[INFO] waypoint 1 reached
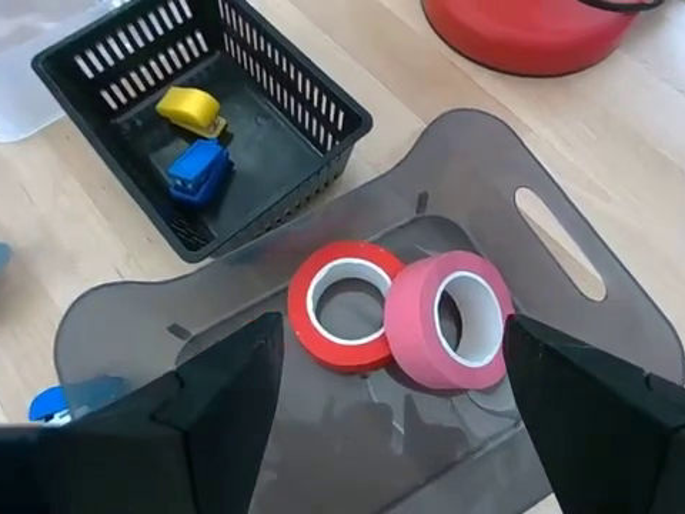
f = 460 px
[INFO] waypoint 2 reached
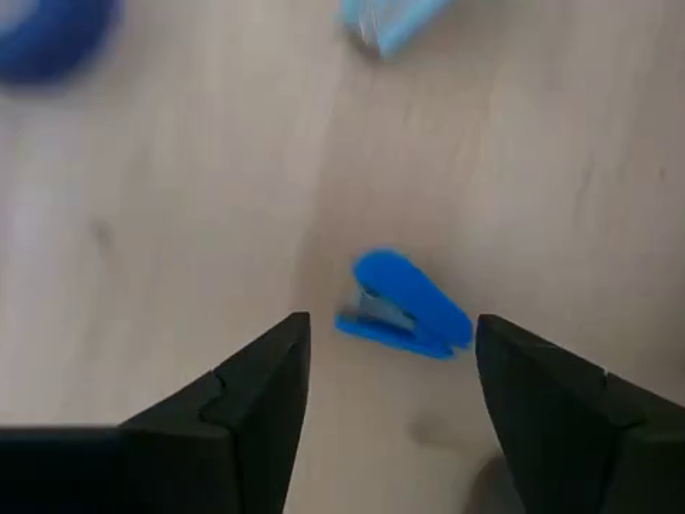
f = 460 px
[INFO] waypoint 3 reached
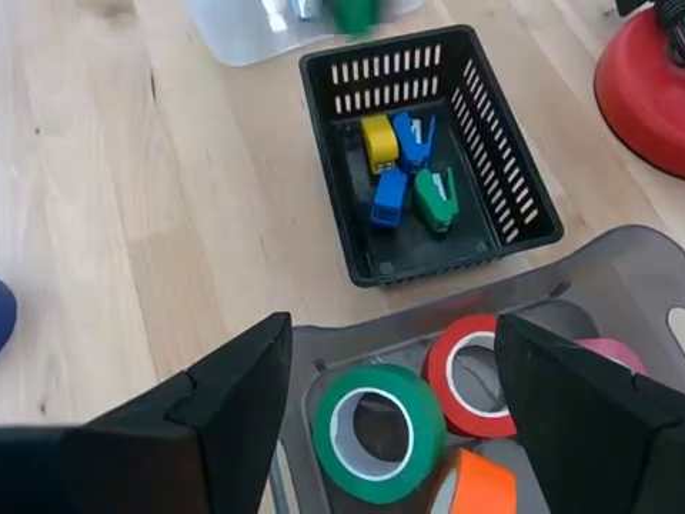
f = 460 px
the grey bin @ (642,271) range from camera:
28.1 cm
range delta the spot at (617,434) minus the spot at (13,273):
-23.5 cm
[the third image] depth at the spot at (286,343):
9.7 cm
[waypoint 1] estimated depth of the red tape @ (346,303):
24.7 cm
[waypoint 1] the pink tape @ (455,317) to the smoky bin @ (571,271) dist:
7.3 cm
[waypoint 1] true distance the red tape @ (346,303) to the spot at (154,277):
10.8 cm
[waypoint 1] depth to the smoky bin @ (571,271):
25.4 cm
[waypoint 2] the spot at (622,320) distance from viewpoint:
14.8 cm
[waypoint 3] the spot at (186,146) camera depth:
33.0 cm
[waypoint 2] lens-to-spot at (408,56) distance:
14.4 cm
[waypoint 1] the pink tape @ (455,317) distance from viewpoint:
24.2 cm
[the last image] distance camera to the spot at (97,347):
27.9 cm
